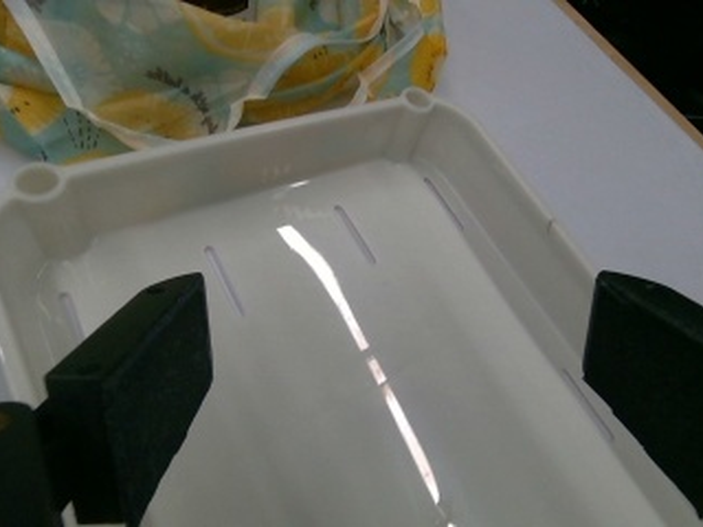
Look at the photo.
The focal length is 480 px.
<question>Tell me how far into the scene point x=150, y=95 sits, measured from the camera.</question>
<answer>It's about 0.194 m away.</answer>
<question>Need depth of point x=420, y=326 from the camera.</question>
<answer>0.212 m, roughly.</answer>
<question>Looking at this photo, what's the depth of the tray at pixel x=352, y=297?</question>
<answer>I'd estimate 0.209 m.</answer>
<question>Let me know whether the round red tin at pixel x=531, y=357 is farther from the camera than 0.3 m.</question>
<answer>This photo doesn't show any round red tin.</answer>
